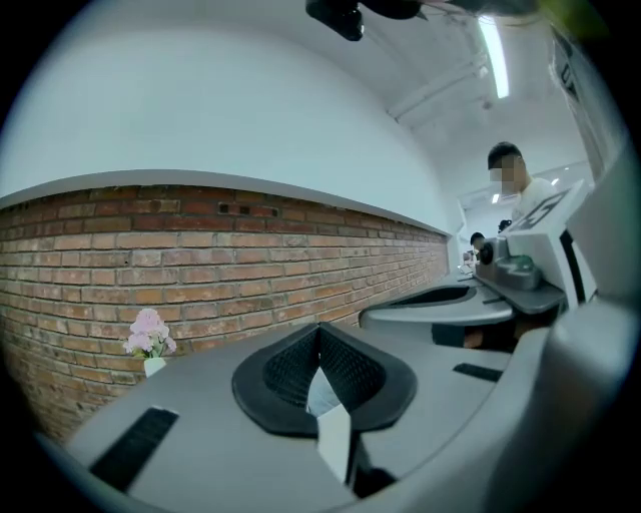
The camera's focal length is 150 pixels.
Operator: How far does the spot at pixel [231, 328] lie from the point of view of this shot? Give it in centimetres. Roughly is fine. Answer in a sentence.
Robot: The depth of the spot at pixel [231, 328] is 44 centimetres.
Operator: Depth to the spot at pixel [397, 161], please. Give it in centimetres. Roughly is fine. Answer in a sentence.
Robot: Relative to the camera, the spot at pixel [397, 161] sits at a depth of 105 centimetres.
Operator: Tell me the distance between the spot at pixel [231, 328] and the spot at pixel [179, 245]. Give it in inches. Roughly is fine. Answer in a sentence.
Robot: The actual distance between the spot at pixel [231, 328] and the spot at pixel [179, 245] is close to 12 inches.
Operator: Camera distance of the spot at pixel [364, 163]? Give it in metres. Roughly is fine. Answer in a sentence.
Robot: The z-distance from the camera to the spot at pixel [364, 163] is 0.75 metres.
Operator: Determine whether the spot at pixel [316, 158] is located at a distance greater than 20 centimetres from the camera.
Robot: Yep.
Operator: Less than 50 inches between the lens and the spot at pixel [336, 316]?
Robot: Yep.
